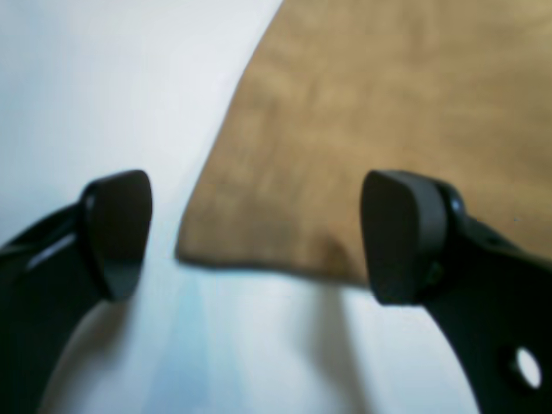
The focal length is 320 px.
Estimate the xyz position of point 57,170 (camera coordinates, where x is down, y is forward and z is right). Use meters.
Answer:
(-0.019, 0.156, -0.112)

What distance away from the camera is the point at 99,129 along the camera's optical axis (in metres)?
0.164

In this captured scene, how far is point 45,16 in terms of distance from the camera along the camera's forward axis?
186 millimetres

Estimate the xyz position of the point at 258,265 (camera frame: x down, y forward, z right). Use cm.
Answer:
(2.8, 15.0, -0.8)

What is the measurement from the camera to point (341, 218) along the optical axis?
0.528 feet

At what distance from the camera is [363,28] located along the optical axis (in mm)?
206

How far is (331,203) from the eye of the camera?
163mm

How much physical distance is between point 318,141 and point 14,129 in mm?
163

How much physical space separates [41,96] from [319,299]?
0.603ft

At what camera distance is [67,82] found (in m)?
0.172

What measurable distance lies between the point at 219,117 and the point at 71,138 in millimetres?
79

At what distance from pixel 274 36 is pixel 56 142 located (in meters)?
0.138

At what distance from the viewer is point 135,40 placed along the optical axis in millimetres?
185

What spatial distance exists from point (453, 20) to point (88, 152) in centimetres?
23.8

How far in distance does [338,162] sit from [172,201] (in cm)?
8.9

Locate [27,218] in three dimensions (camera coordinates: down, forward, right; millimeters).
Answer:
(5, 147, -121)

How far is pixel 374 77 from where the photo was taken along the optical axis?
0.194 meters

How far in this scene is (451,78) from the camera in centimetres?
19.9
